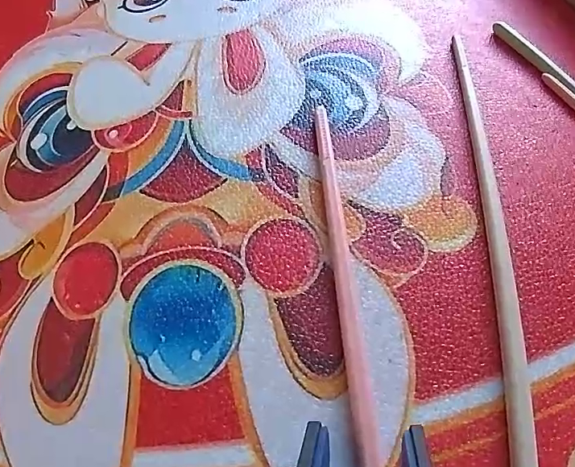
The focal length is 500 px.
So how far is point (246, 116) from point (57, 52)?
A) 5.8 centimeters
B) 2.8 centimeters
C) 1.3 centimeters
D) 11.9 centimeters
D) 11.9 centimeters
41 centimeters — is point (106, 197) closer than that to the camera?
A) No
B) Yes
B) Yes
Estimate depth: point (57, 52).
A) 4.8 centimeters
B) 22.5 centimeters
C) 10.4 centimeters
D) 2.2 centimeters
B) 22.5 centimeters
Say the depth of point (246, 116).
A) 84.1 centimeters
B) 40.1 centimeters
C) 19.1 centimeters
C) 19.1 centimeters
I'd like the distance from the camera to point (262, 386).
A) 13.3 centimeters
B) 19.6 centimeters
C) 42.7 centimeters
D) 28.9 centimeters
A) 13.3 centimeters
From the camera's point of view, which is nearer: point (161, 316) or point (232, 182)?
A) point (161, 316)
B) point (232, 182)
A) point (161, 316)
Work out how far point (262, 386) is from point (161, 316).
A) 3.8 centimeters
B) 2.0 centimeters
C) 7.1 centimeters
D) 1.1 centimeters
A) 3.8 centimeters
